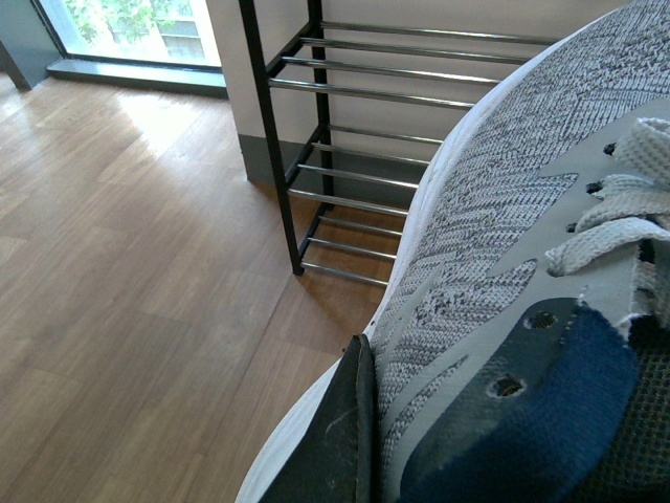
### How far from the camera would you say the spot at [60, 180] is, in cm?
111.4 centimeters or so.

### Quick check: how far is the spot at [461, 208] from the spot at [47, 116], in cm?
Roughly 164.6 centimeters.

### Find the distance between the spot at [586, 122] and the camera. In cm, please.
The camera is 10.4 centimeters from the spot at [586, 122].

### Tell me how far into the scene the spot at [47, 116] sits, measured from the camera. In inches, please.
It's 53.4 inches away.

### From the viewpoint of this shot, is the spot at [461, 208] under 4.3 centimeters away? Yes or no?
no

